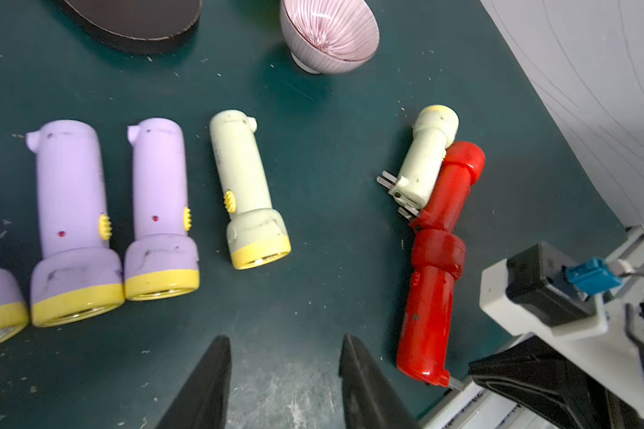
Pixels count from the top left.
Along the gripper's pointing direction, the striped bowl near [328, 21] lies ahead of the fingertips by 33 cm.
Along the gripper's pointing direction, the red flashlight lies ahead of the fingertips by 16 cm.
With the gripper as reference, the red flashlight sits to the right.
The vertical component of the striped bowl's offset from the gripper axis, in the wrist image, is 9 cm up.
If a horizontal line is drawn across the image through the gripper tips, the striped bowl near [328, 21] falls above it.
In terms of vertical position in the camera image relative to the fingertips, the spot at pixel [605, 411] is further down.
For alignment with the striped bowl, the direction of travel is right.
